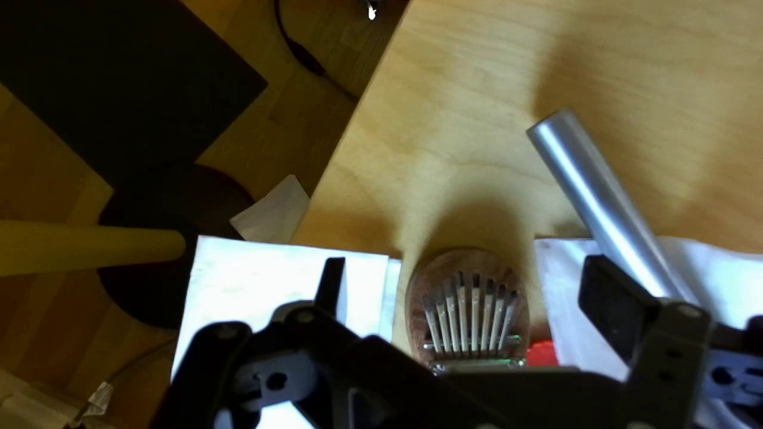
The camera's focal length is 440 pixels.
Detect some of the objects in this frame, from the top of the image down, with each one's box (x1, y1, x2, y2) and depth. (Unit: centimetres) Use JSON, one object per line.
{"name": "black cable", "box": [274, 0, 359, 103], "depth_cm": 97.1}
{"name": "black flat panel", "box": [0, 0, 266, 185], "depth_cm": 96.2}
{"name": "silver metal tube", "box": [527, 108, 697, 303], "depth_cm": 18.3}
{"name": "black round base", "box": [98, 164, 254, 329], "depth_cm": 92.3}
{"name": "yellow pole", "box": [0, 220, 185, 276], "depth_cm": 50.1}
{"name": "white paper sheet", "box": [172, 237, 401, 429], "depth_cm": 19.1}
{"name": "white paper sheet", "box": [534, 237, 763, 428], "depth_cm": 17.9}
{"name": "silver metal tube", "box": [423, 335, 521, 354], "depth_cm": 18.0}
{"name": "red object", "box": [526, 340, 559, 366], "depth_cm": 19.1}

